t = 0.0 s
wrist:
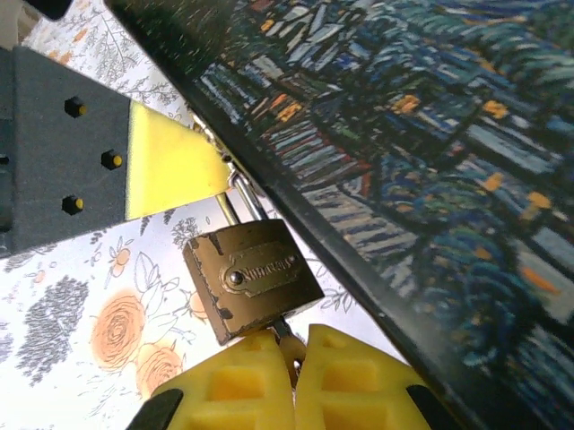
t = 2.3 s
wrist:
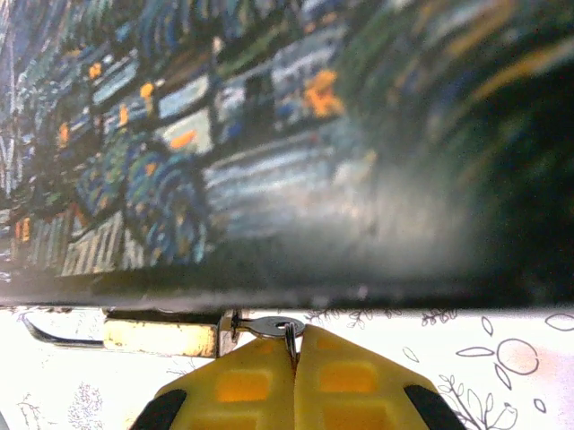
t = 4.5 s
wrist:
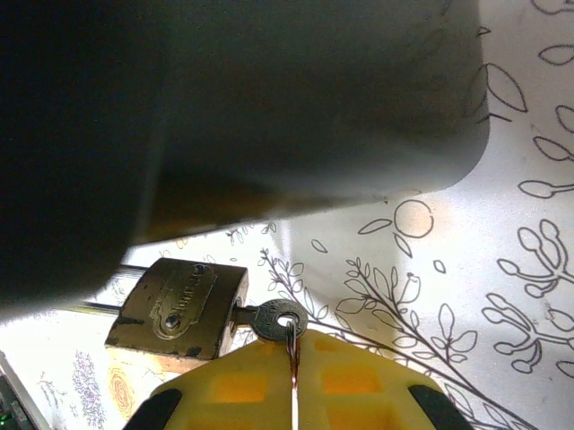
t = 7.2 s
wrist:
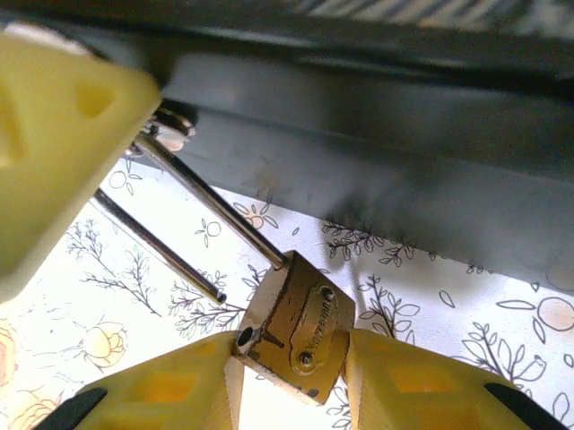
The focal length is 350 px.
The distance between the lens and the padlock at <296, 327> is 8.2 centimetres.
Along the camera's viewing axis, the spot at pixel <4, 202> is 3.2 centimetres out.
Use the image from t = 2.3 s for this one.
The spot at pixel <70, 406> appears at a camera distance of 24.8 centimetres.
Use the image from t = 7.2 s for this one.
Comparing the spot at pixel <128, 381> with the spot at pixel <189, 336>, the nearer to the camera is the spot at pixel <128, 381>.
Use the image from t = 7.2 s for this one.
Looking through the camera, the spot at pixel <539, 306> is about 9.6 centimetres away.
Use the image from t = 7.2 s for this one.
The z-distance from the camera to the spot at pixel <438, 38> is 3.3 centimetres.
